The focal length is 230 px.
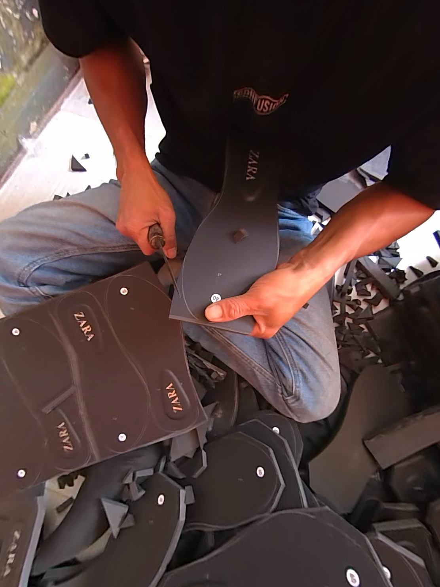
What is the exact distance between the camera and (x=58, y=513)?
1.267 ft

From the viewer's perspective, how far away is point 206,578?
0.269 metres

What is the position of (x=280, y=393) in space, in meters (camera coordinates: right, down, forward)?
(0.092, 0.152, 0.345)

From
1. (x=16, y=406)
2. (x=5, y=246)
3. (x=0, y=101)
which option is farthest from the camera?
(x=0, y=101)

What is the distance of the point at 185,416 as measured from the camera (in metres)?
0.354

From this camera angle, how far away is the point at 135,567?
11.78 inches

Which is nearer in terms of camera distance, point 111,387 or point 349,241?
point 349,241

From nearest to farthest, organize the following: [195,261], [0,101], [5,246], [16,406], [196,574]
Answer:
[195,261], [196,574], [5,246], [16,406], [0,101]

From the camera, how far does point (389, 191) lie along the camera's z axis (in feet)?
0.900

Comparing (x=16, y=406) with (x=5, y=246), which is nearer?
(x=5, y=246)

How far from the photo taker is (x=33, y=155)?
0.586m

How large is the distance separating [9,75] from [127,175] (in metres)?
0.610

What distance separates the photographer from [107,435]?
353mm

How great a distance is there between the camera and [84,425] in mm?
355

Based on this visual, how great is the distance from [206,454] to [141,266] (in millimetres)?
314

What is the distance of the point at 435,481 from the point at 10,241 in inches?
28.72

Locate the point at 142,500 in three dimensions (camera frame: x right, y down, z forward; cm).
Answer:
(-11.7, 31.5, 34.5)

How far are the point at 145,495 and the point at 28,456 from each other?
19.9cm

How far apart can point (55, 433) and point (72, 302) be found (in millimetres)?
207

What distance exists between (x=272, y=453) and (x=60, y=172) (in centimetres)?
75.2

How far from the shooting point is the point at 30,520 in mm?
343

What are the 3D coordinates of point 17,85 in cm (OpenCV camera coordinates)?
(-51.5, -52.8, 57.8)

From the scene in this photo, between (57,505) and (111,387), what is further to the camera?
(57,505)
